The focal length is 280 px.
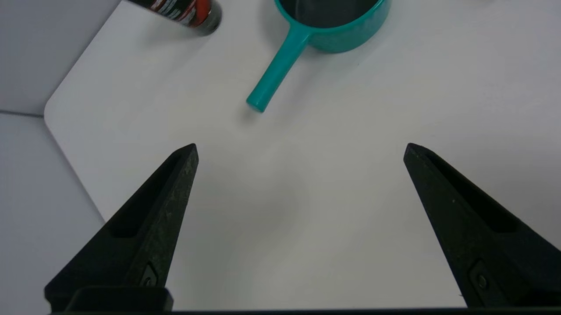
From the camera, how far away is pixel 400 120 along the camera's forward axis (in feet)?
0.942

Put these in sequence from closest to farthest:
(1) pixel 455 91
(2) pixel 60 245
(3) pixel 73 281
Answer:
(3) pixel 73 281 < (1) pixel 455 91 < (2) pixel 60 245

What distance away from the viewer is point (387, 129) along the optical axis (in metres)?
0.291

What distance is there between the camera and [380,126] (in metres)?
0.294

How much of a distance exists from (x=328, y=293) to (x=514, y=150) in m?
0.231

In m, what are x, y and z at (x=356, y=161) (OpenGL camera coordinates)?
(0.081, -0.002, -0.302)

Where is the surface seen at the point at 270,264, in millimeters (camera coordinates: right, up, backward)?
(-12, -125, -335)

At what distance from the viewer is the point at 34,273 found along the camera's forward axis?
0.316 m

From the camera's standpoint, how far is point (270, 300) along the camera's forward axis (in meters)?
0.335

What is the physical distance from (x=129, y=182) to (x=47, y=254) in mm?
125

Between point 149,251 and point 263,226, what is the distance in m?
0.269

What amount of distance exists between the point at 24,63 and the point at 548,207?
0.652m

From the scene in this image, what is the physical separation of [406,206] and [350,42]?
174 millimetres

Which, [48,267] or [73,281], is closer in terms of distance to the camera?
[73,281]

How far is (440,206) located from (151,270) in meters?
0.094

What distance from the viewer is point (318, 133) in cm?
31.6

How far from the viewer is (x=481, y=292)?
3.04 inches

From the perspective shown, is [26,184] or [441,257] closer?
[441,257]

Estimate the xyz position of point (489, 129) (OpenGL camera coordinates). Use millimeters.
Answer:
(195, 28, -261)

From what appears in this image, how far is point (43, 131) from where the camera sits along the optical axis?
18.06 inches

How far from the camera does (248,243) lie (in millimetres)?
345

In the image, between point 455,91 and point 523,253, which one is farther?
point 455,91

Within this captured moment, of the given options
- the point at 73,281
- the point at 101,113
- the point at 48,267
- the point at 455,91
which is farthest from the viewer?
the point at 101,113
